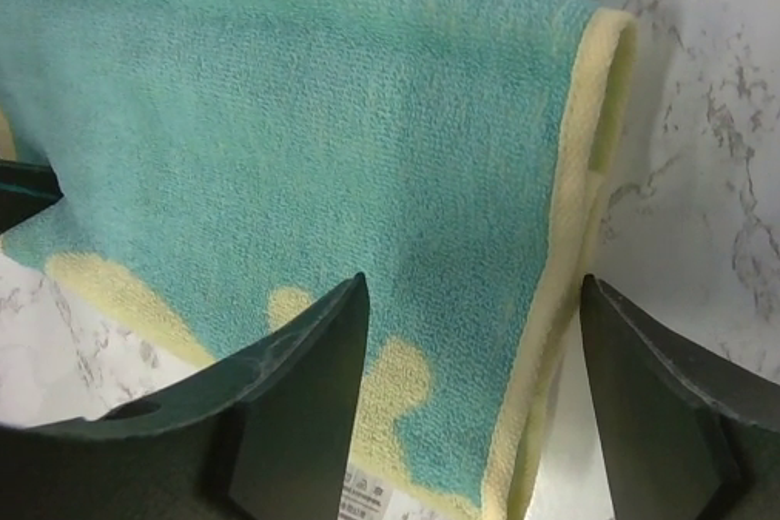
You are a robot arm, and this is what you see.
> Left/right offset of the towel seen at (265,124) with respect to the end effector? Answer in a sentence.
It's 5.8 centimeters left.
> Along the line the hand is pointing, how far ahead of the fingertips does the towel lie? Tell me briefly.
Still 4.8 centimeters.
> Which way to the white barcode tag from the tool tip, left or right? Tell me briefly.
Looks like left.
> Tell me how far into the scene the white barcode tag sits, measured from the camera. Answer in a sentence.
It's about 19.6 centimeters away.
